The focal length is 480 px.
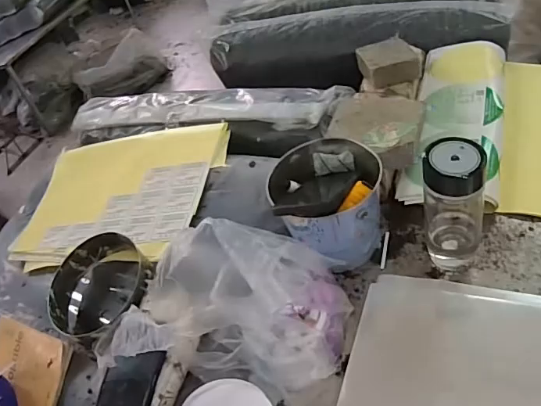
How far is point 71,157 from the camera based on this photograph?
3.271 feet

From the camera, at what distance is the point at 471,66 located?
3.045ft

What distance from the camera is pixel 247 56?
1.212 m

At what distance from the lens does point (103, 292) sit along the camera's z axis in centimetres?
75.8

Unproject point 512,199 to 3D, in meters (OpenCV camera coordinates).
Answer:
(0.371, -0.015, 0.684)

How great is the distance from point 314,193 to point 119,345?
0.345m

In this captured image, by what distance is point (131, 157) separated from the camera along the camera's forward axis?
94.2 centimetres

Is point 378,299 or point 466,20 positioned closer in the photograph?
point 378,299

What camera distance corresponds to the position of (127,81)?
2.786 m

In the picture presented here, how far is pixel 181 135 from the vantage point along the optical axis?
3.099 ft

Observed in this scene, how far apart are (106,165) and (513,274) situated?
2.532 feet

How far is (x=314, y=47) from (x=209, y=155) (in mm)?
448

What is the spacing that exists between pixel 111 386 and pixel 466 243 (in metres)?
0.517

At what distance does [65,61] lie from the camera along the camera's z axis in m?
3.089

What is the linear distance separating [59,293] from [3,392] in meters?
0.183

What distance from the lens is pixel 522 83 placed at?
2.803ft

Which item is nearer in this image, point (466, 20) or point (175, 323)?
point (175, 323)

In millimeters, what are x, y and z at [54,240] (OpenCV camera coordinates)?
(-413, 52, 850)

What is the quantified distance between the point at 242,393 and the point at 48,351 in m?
0.349

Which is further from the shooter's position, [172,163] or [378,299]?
[172,163]

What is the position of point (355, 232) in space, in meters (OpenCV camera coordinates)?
(0.110, 0.038, 0.617)
